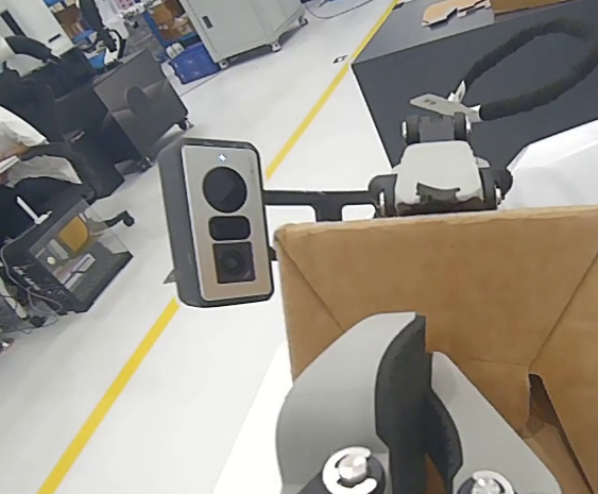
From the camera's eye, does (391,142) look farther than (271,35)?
No

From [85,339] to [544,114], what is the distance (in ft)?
8.115

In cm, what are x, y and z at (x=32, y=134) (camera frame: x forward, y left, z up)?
(315.9, 136.5, 56.1)

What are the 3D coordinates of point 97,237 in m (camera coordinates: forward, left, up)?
(3.326, 1.143, 0.035)

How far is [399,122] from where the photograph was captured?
1.149 m

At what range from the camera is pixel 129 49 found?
5.166 metres

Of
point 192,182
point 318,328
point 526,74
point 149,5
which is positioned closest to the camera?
point 318,328

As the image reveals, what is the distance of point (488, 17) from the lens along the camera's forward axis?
39.58 inches

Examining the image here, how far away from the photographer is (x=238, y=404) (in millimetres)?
1847

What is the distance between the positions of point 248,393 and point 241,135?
2.798 m

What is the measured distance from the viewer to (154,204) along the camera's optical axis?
392.7 centimetres

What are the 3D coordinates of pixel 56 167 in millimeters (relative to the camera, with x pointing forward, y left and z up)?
(3397, 1353, 427)

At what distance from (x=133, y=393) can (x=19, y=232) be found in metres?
1.449

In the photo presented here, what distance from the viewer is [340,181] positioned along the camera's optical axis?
2949 millimetres

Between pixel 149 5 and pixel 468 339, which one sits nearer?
pixel 468 339

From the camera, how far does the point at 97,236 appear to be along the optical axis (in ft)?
11.013

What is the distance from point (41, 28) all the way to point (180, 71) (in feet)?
6.458

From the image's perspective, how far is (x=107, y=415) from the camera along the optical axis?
2.163 meters

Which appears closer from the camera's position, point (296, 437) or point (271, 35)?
point (296, 437)

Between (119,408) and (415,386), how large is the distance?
89.77 inches

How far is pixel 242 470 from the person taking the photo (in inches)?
26.92

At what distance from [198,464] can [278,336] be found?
0.581 m

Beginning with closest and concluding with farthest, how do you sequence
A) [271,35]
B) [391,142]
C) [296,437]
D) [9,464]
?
[296,437]
[391,142]
[9,464]
[271,35]
